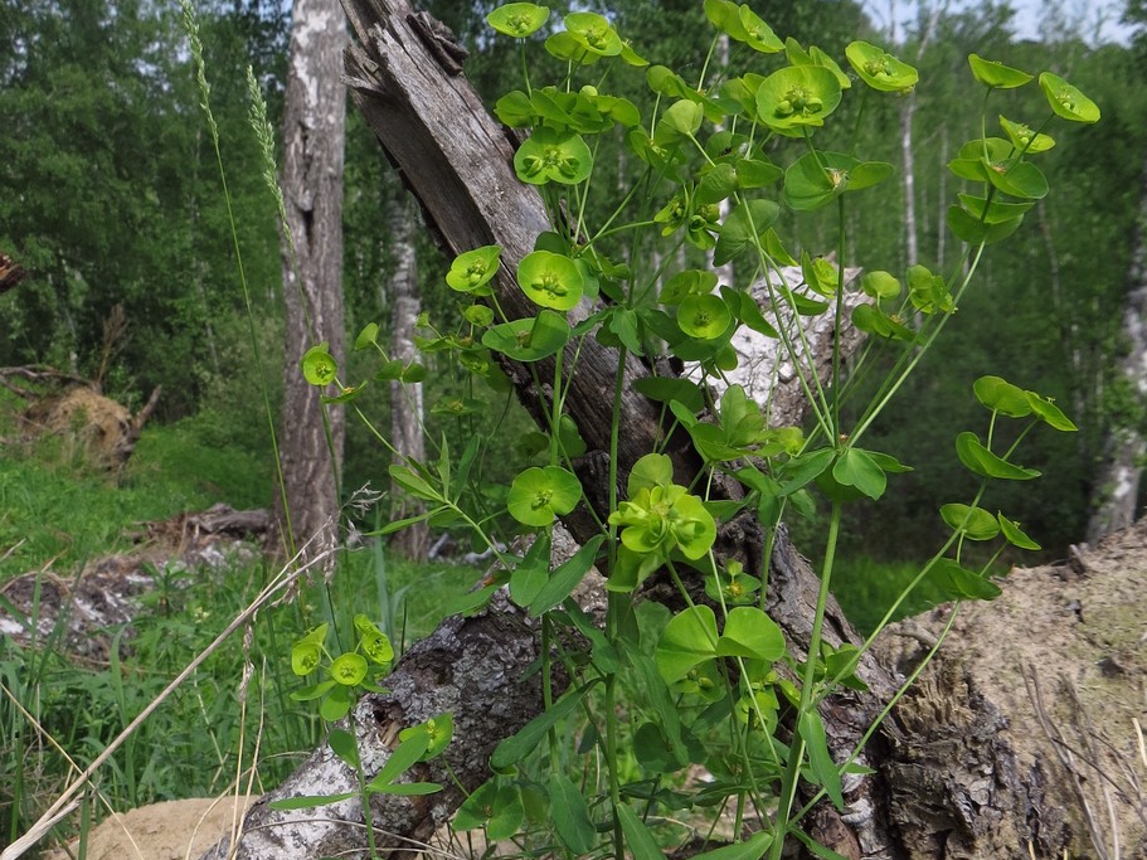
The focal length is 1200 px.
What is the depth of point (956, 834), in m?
0.553
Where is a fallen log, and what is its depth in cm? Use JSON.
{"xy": [471, 657], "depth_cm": 58.4}
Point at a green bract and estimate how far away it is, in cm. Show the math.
Location: (664, 523)
Edge pixels: (620, 506), (713, 543)
Apparent size = sqrt((713 - 620)^2 + (543 - 506)^2) = 100 px
True size: about 3.2 cm
Distance from the camera = focal length * true size / apparent size = 1200 * 3.2 / 100 = 38.4 cm
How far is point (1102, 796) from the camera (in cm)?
55.0
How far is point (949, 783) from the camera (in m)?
0.549
